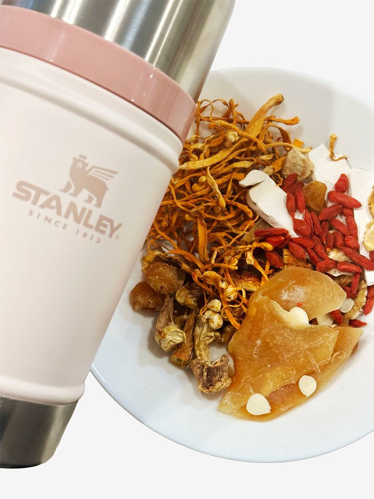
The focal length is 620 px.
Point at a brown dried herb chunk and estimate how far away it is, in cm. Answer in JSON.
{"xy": [164, 277], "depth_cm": 35.3}
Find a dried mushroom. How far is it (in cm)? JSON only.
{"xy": [203, 361], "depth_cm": 34.9}
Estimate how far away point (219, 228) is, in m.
0.378
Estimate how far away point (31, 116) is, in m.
0.261
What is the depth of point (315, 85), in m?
0.359
